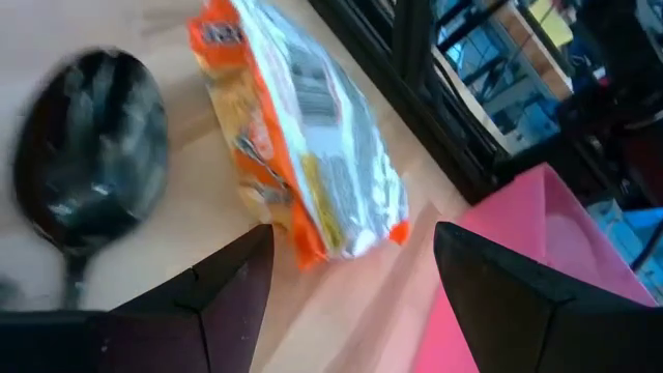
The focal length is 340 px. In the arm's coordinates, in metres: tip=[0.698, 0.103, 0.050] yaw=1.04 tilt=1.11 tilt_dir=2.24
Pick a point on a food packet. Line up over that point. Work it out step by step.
Food packet: at (321, 185)
Going straight down, the gripper lands at: (347, 250)
Offset right in the image ~ -0.018 m
Offset up in the image ~ 0.014 m
Image right, in the arm's axes = (cos(yaw), sin(yaw)) = (cos(1.04), sin(1.04)) = (0.506, 0.862)
Image up, in the arm's axes = (-sin(yaw), cos(yaw)) = (-0.862, 0.506)
Move = offset right * image right + offset up * image up = -0.018 * (0.506, 0.862) + 0.014 * (-0.862, 0.506) = (-0.021, -0.008) m
Goal = tip + move = (0.698, 0.103) + (-0.021, -0.008) = (0.677, 0.095) m
Distance to move = sqrt((-0.021)**2 + (-0.008)**2) = 0.022 m
Already lined up (within 0.02 m)? 0.022 >= 0.02, so no
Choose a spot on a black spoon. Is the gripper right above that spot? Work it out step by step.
Black spoon: at (90, 162)
Going straight down, the gripper lands at: (347, 250)
Offset right in the image ~ -0.079 m
Offset up in the image ~ 0.012 m
Image right, in the arm's axes = (cos(yaw), sin(yaw)) = (cos(1.04), sin(1.04)) = (0.506, 0.862)
Image up, in the arm's axes = (-sin(yaw), cos(yaw)) = (-0.862, 0.506)
Move = offset right * image right + offset up * image up = -0.079 * (0.506, 0.862) + 0.012 * (-0.862, 0.506) = (-0.050, -0.062) m
Goal = tip + move = (0.698, 0.103) + (-0.050, -0.062) = (0.648, 0.041) m
Distance to move = sqrt((-0.050)**2 + (-0.062)**2) = 0.080 m
Lined up (within 0.02 m)? 0.080 >= 0.02, so no
